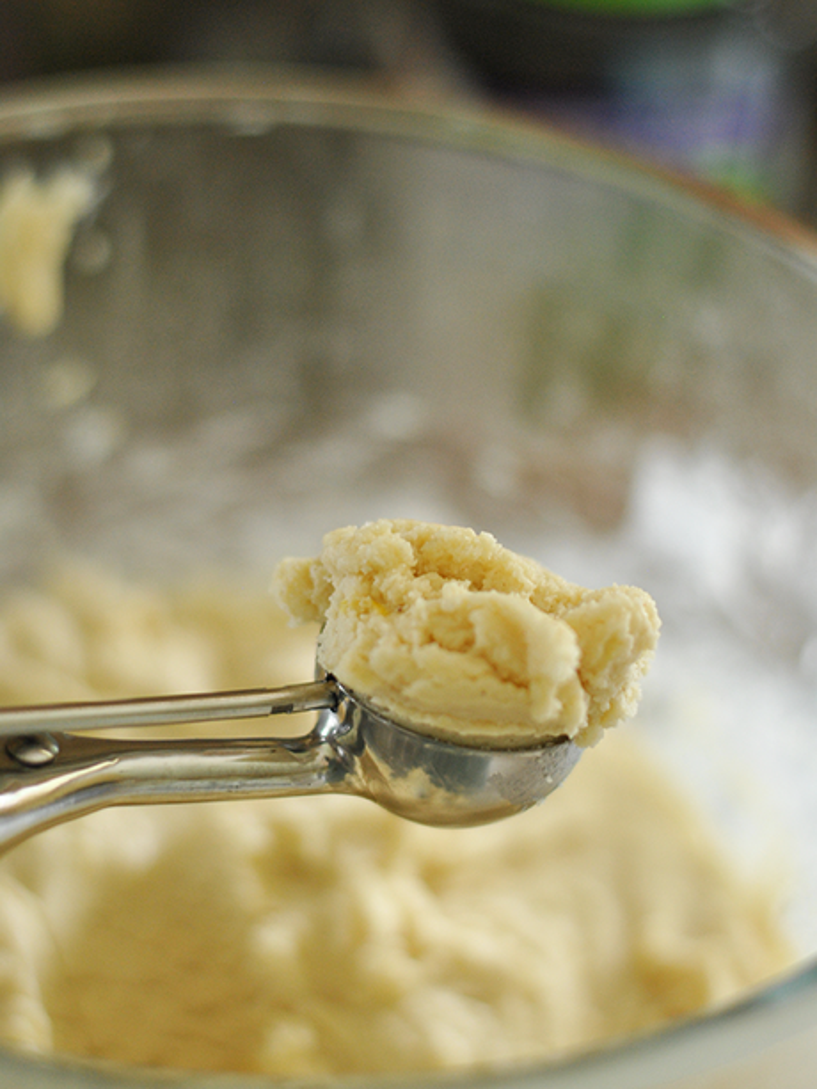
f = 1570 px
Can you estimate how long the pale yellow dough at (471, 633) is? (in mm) 55 mm, roughly.
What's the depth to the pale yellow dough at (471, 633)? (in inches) It's about 9.0 in away.
